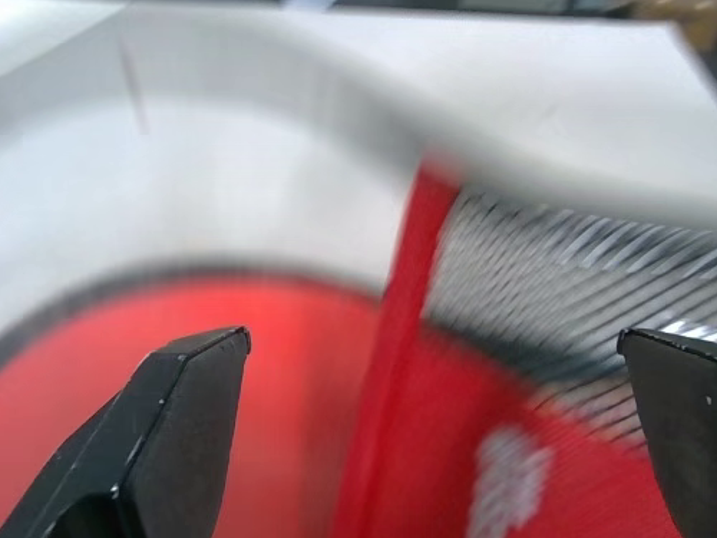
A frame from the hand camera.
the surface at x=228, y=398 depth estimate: 9.3 centimeters
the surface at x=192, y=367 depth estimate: 7.7 centimeters
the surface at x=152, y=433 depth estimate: 6.5 centimeters
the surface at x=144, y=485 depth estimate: 6.2 centimeters
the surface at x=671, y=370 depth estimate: 8.5 centimeters
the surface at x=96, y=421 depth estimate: 6.8 centimeters
